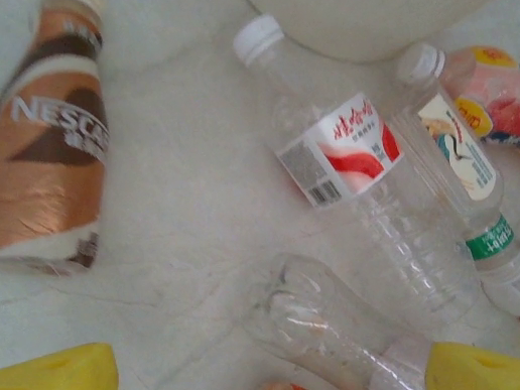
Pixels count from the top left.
- Say whether the brown bottle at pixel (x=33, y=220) is less than 5 centimetres from the pincer tips.
= no
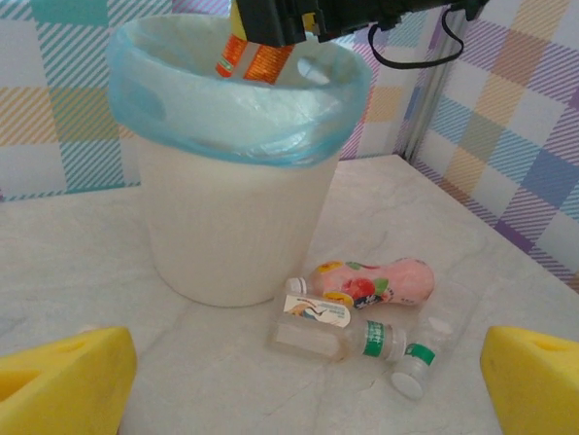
- Say whether the pink bottle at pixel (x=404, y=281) is less than 20 centimetres from the pincer tips.
= no
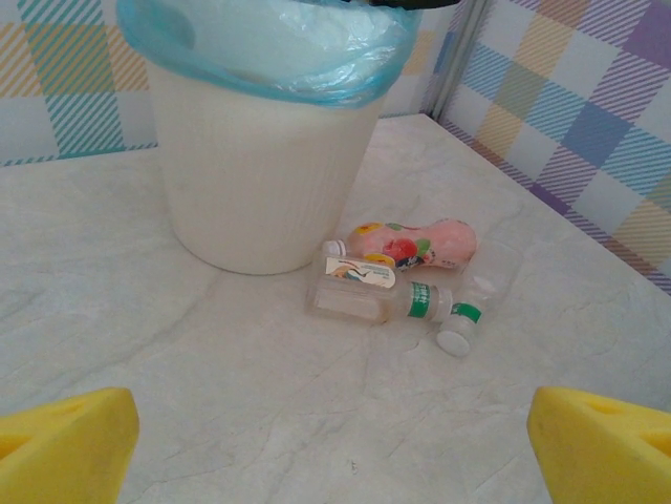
- Say whether the green label at pixel (x=420, y=289) is less than 73 centimetres from the pincer tips.
= yes
